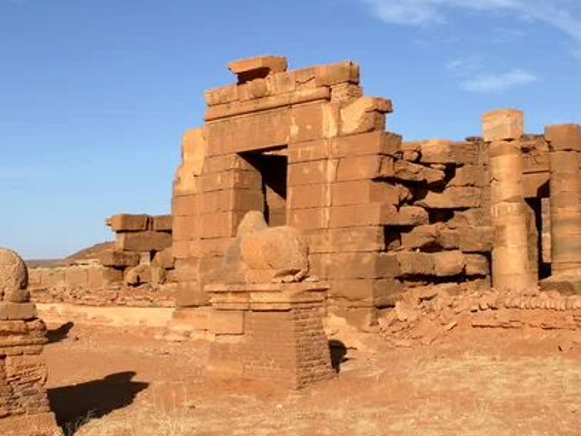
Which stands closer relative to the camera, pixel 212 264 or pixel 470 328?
pixel 470 328

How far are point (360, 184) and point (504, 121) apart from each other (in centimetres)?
537

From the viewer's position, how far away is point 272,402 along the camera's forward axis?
9.56 meters

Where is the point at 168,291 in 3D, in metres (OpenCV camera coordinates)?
(-3.01, 1.81, 20.30)

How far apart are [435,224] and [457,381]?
5967 millimetres

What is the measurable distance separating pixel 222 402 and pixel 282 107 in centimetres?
738

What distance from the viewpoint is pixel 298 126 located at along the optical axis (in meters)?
15.2

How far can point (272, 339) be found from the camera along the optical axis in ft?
34.3

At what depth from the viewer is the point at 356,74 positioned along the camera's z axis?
14.7 metres

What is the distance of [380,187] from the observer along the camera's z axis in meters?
14.2

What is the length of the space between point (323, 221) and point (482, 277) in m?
3.74

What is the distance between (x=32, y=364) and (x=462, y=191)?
10.2 m

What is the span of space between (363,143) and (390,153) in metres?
0.50

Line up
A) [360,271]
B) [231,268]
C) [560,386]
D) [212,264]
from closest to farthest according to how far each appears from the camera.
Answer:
[560,386], [231,268], [360,271], [212,264]

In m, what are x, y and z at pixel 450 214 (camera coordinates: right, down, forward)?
(3.17, -0.07, 16.22)

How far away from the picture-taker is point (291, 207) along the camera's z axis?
15210 mm

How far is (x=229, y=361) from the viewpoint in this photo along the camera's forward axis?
10894 millimetres

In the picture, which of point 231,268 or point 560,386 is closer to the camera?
point 560,386

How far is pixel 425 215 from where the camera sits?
49.5 feet

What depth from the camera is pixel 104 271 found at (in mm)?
23890

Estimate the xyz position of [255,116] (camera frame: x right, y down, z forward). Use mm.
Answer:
(-682, -1995, 16015)

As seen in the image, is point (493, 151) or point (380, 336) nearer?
point (380, 336)

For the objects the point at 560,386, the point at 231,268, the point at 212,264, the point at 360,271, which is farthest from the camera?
the point at 212,264
